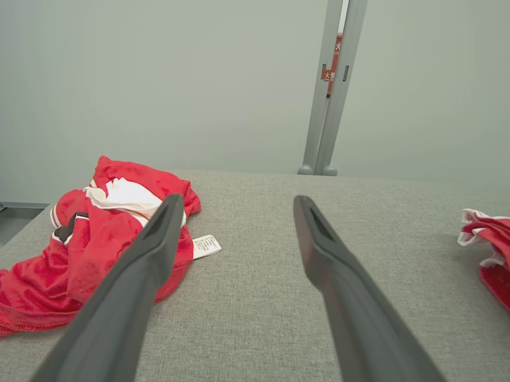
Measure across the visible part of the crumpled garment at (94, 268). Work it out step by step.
Actual size ≈ 20.5 cm
Edges: (37, 331), (178, 177)
Size in pixels = √((178 - 37)² + (331 - 177)²) = 209 px
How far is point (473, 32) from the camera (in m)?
0.574
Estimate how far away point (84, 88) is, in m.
0.678
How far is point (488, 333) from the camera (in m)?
0.206
